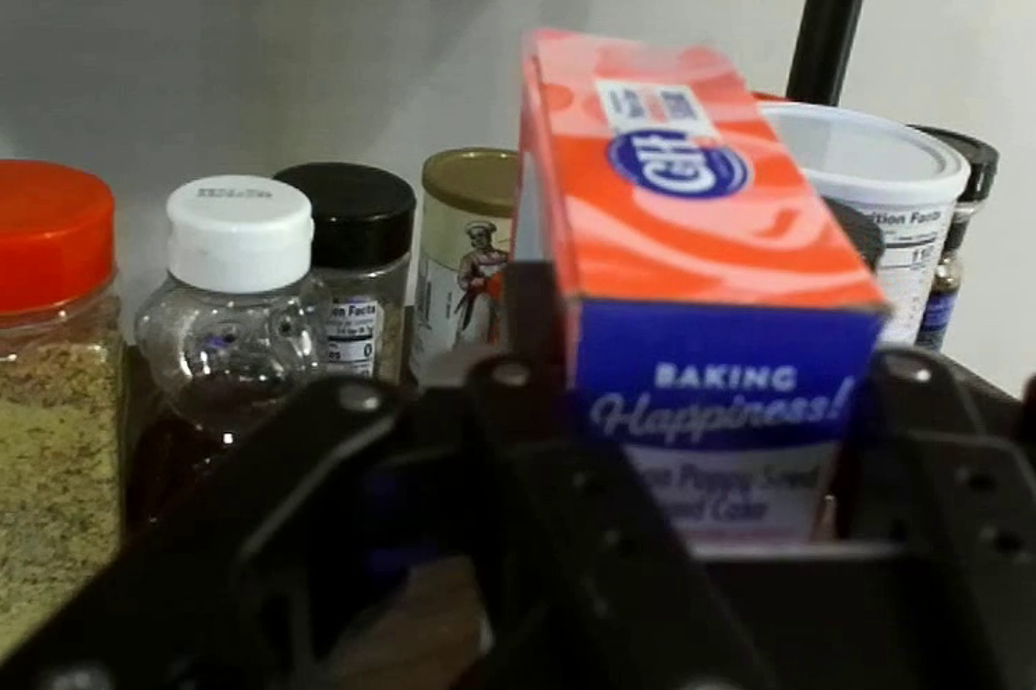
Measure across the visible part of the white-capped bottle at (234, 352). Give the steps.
Actual size ≈ 5.3 cm
Opposite edges: (133, 348), (324, 357)
Apparent size = √((324 - 133)² + (357 - 348)²) = 191 px
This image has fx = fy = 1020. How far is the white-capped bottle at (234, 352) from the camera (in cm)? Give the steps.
Depth = focal length × actual size / apparent size = 1020 × 5.3 / 191 = 28.3 cm
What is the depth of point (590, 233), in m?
0.127
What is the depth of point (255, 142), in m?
0.597
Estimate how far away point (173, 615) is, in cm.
8.6
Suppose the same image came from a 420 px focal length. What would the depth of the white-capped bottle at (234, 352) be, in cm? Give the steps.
Depth = focal length × actual size / apparent size = 420 × 5.3 / 191 = 11.7 cm
